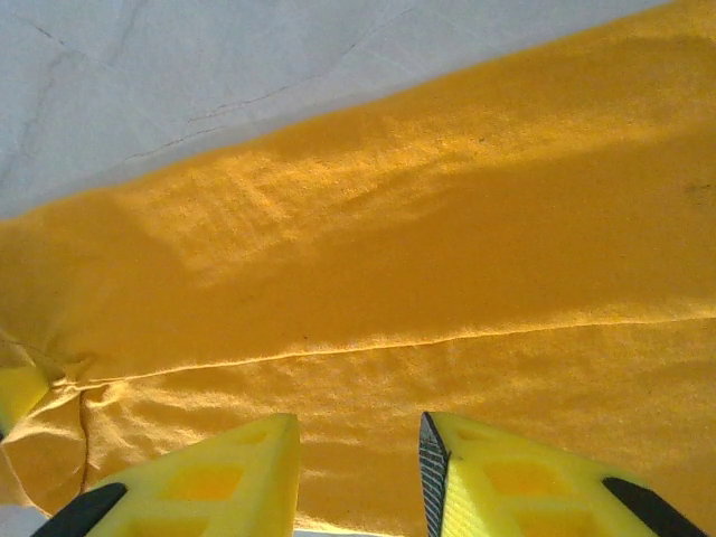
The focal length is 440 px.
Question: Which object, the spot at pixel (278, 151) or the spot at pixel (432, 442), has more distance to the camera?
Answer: The spot at pixel (278, 151).

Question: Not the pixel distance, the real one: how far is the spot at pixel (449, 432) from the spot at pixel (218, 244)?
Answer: About 0.167 metres.

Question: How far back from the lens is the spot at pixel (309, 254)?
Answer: About 0.201 metres.

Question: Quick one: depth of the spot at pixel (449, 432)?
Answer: About 0.080 metres.

